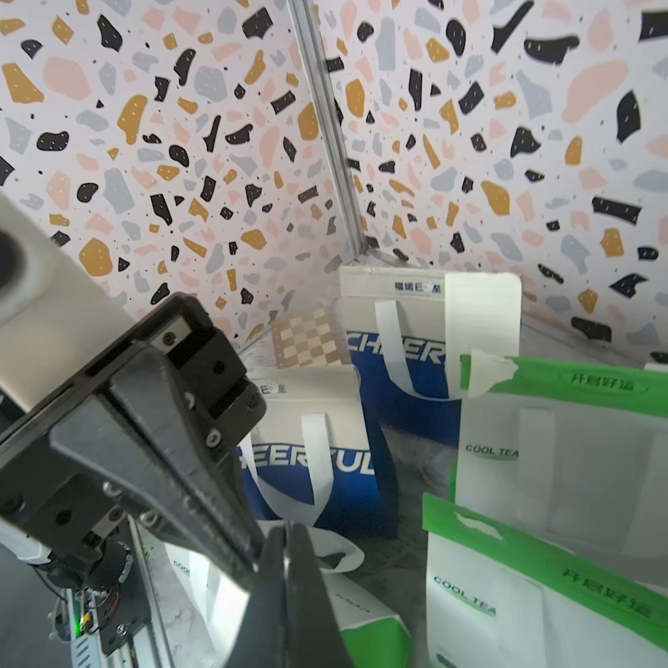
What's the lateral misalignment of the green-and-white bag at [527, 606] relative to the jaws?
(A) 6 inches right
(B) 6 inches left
(A) 6 inches right
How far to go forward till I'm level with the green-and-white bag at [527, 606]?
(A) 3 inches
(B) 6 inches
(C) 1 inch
(A) 3 inches
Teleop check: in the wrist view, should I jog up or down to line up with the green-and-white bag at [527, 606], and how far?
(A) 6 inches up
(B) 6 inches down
(B) 6 inches down
